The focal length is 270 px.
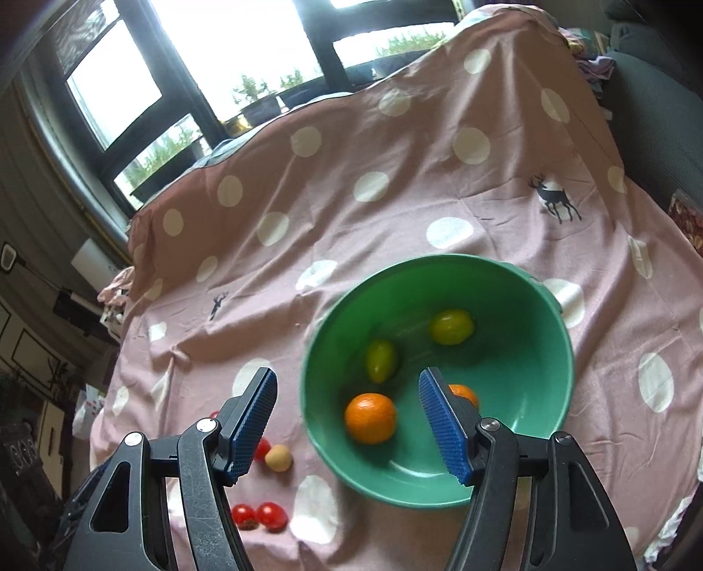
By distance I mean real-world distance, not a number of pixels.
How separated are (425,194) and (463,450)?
43.0cm

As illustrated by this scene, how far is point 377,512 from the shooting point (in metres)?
0.179

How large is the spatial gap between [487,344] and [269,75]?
4.338 ft

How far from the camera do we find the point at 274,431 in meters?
0.267

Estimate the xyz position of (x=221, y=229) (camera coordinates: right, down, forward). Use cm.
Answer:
(-29.5, -16.6, 55.6)

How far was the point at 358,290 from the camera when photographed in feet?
0.815

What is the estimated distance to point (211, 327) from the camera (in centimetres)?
37.4

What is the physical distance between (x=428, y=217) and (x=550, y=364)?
0.959 feet

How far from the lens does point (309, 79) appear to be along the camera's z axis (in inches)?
35.23

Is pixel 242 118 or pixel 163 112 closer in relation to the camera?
pixel 163 112

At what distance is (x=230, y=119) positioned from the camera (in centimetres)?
96.8

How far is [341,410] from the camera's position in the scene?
0.761 ft

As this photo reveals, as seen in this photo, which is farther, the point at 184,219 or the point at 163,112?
the point at 163,112

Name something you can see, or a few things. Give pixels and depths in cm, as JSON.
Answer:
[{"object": "yellow fruit", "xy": [278, 458], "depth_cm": 22.5}, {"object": "green bowl", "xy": [549, 316], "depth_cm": 16.4}]

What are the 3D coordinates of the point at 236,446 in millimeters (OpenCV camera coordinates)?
(-34, 43, 68)

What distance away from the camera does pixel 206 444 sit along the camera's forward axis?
0.209ft

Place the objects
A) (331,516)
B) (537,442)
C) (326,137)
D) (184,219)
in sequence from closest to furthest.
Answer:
(537,442) → (331,516) → (326,137) → (184,219)

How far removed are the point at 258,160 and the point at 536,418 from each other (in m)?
0.622
